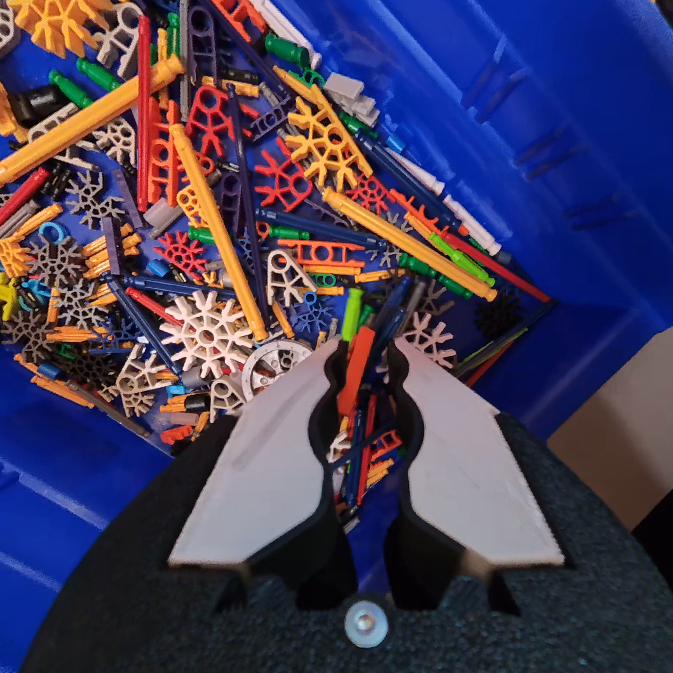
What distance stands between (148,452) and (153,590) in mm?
146

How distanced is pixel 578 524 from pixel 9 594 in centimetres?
15.7

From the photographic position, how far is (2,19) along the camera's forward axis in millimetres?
167

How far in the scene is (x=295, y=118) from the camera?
0.160 meters

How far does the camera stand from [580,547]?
57 mm

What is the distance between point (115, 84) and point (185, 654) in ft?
0.623

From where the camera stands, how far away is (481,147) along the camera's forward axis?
0.424 ft

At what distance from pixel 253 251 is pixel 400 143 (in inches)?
2.96

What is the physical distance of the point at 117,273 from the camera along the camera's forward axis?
6.81 inches

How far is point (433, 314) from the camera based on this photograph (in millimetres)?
175

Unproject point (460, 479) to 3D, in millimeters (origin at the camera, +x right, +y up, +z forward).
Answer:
(26, -29, 72)

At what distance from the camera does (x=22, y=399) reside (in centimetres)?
17.2

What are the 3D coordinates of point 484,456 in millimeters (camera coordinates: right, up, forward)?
(33, -26, 77)

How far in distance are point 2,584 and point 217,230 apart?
13.7 centimetres

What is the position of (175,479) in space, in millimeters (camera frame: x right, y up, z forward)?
(-32, -30, 78)

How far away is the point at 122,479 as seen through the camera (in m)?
0.168

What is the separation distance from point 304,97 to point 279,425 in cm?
13.8

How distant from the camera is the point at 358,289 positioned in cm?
17.1
